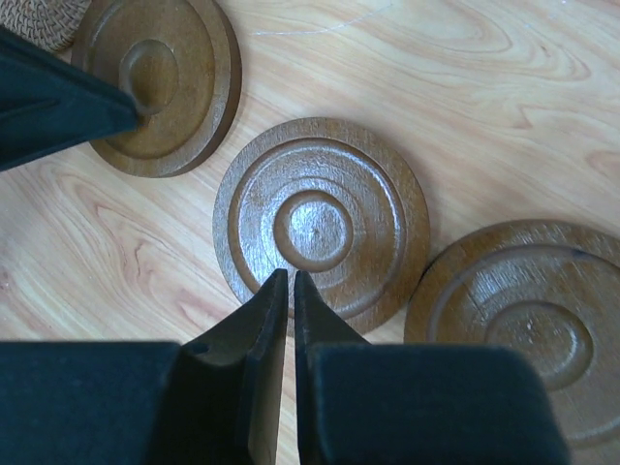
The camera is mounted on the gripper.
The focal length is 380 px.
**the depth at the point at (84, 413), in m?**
Around 0.030 meters.

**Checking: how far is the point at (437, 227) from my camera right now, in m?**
Roughly 0.174 meters from the viewpoint.

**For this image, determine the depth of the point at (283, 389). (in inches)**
Roughly 1.8 inches from the viewpoint.

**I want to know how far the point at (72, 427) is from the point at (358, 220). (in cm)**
Roughly 15.5 centimeters.

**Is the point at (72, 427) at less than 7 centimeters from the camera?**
yep

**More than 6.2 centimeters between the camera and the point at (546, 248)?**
yep

